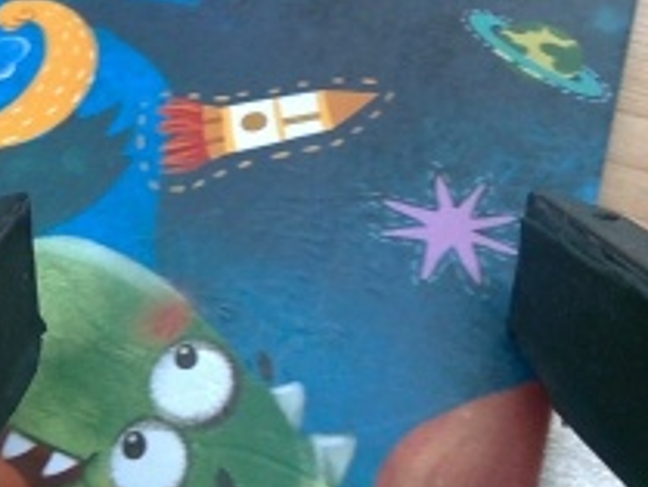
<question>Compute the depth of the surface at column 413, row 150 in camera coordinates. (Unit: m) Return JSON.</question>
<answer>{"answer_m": 0.126}</answer>
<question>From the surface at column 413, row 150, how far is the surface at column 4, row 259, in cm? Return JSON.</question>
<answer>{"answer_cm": 7.8}</answer>
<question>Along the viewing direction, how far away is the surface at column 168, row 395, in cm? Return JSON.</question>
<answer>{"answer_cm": 10.2}</answer>
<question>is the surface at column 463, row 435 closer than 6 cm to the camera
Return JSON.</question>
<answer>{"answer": false}</answer>
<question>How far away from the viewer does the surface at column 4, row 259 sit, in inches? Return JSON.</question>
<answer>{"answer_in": 2.8}</answer>
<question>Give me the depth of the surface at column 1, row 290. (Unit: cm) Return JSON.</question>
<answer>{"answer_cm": 7.2}</answer>
